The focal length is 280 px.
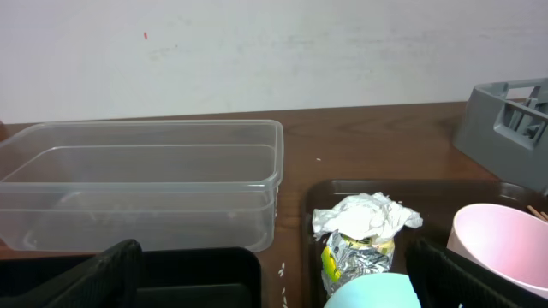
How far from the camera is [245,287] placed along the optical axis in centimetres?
25.6

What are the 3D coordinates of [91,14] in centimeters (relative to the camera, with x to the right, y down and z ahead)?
(-33.6, -25.4, 50.0)

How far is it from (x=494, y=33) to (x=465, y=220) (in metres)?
0.542

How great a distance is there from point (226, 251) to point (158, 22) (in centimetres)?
46.1

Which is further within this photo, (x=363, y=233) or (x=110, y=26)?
(x=110, y=26)

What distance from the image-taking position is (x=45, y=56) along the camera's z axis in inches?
20.90

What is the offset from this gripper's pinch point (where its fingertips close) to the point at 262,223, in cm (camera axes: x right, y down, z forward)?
(-1.2, 3.5, 17.9)

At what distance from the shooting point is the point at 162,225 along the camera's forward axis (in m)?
0.274

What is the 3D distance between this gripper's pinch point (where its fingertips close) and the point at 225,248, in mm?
162

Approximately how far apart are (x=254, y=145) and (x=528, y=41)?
0.638 m

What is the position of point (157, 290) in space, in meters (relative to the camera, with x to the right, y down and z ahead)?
(-0.111, 0.127, 0.257)

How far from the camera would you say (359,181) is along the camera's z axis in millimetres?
374

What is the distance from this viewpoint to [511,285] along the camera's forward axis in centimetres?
6.2

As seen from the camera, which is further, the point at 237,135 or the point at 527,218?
the point at 237,135

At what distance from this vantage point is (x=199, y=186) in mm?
238

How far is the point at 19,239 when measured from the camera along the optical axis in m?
0.290

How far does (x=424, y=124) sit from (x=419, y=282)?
0.530 m

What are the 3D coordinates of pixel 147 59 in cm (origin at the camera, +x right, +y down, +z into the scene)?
(-25.3, -18.7, 54.5)

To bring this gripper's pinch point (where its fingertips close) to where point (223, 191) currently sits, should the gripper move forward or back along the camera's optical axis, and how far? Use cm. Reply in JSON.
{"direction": "forward", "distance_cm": 14.5}

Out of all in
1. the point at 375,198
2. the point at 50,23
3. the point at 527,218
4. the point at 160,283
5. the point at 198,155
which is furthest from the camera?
the point at 50,23

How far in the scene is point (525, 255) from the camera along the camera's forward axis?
213mm

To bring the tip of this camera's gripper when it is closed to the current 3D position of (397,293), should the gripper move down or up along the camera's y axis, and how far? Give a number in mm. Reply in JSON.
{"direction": "down", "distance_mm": 69}

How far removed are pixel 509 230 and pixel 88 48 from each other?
0.681m

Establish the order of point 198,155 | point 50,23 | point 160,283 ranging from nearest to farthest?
point 160,283 → point 198,155 → point 50,23

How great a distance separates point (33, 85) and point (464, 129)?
0.808 metres

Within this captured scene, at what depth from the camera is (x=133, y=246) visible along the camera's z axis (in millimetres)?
89

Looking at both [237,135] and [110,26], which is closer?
[237,135]
